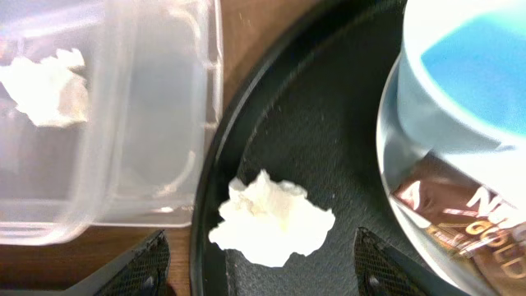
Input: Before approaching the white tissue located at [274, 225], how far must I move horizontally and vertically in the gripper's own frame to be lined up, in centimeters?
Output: 0.7cm right, 2.6cm down
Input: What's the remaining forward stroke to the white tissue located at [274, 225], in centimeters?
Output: 3.8cm
